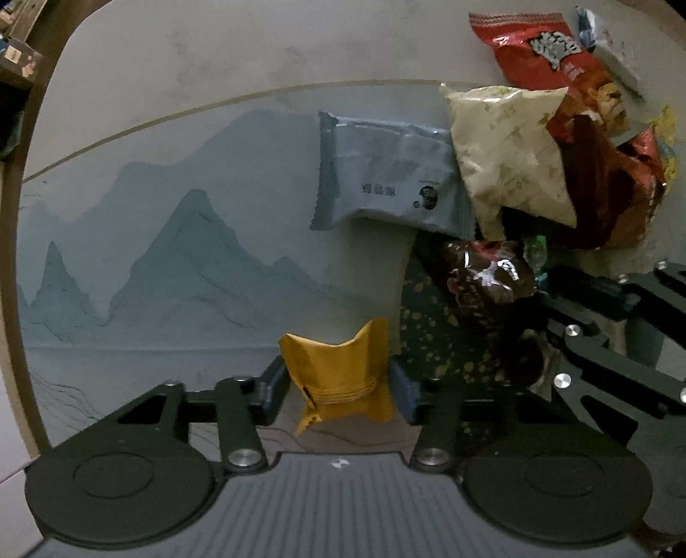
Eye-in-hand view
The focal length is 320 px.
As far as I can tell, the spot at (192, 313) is 0.165 m from the camera.
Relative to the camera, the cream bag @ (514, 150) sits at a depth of 0.121 m.
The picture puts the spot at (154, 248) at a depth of 0.163 m.
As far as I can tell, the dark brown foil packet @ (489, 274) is 0.130 m from the camera.
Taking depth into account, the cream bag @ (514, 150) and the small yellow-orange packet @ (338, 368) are 0.128 m apart.
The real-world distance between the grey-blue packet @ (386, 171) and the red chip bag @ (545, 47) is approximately 0.137 m.
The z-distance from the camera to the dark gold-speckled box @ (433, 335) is 0.163 m.
